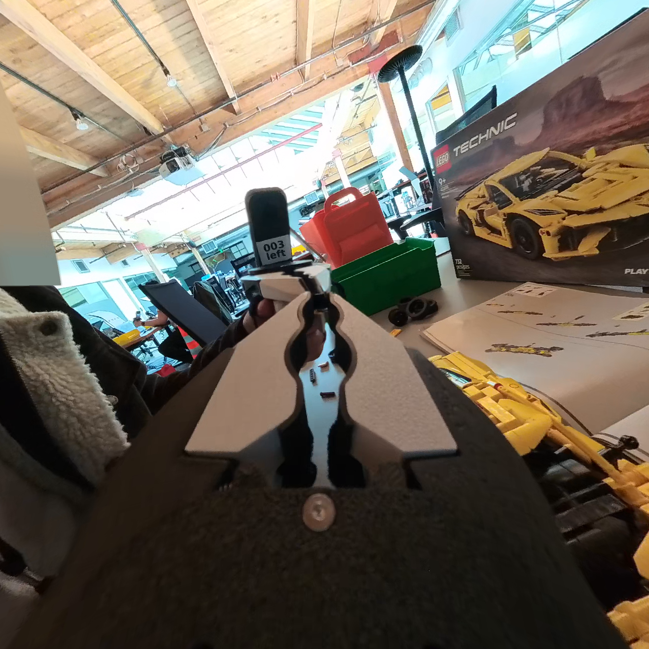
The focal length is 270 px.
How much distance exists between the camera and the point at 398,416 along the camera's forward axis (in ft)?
0.235

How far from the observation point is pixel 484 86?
4.616 m

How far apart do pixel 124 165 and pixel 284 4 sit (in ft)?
10.518

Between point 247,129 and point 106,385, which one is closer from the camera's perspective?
point 106,385

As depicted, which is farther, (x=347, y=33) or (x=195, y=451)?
(x=347, y=33)

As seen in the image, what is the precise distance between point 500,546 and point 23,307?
0.416m

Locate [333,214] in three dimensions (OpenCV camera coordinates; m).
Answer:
(0.034, -0.436, 1.075)

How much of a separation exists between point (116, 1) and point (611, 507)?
4235mm

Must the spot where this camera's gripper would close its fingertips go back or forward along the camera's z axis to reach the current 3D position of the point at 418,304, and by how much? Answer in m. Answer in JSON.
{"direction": "forward", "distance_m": 0.361}

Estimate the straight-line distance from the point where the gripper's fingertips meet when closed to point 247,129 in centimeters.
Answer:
570.6

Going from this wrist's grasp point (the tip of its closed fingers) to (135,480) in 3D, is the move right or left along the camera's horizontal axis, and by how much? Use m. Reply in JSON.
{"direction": "left", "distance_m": 0.040}

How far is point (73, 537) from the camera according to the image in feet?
0.836

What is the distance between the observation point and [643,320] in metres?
0.257

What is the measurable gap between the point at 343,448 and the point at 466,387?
5.82 inches

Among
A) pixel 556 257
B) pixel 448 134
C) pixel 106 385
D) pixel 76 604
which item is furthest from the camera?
pixel 448 134

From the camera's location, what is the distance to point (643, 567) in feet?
0.353

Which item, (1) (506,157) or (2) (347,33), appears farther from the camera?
(2) (347,33)

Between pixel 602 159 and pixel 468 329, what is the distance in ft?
0.764

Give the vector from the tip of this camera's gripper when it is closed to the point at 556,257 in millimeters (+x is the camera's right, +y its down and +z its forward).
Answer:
(333, -80, 238)

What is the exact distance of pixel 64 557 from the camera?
241 mm

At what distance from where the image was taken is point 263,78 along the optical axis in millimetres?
4371

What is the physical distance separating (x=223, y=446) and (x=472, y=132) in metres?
0.555

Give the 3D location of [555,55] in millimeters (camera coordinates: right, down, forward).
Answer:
(2898, -3368, 3410)

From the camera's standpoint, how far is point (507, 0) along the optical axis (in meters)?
3.530

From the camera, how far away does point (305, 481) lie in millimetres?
272

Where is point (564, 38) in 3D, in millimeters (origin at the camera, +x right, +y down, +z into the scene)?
(2881, -3441, 3270)

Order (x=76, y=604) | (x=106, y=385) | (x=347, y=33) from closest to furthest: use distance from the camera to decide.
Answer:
1. (x=76, y=604)
2. (x=106, y=385)
3. (x=347, y=33)
